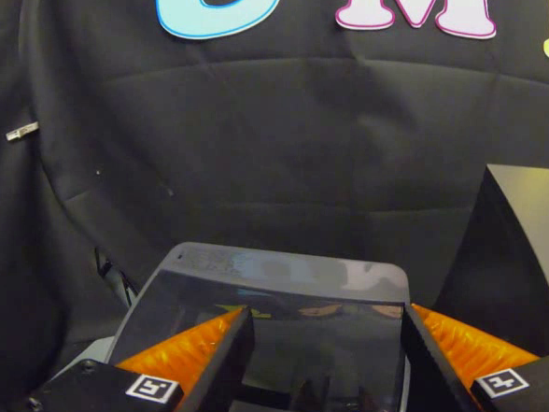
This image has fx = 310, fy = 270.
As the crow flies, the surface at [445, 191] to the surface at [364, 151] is 242 mm.
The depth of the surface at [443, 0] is 412 mm.
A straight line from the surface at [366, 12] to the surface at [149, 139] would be 602 mm long.
